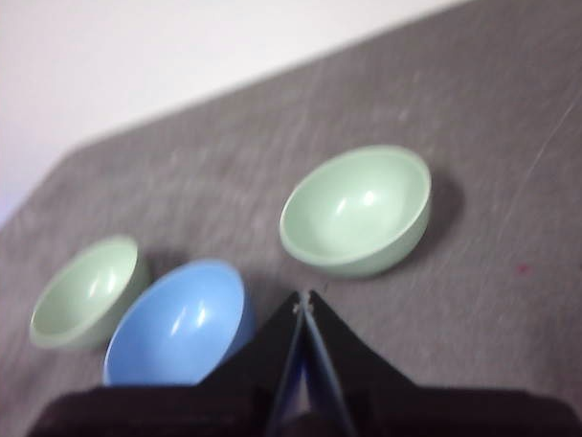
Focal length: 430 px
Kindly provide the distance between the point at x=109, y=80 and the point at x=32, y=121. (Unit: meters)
0.263

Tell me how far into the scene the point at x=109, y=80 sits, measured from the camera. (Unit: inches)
35.8

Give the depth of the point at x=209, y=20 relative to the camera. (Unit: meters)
0.770

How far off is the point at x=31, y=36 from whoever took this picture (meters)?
0.862

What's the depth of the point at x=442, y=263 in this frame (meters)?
0.351

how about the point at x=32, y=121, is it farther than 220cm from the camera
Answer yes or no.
no

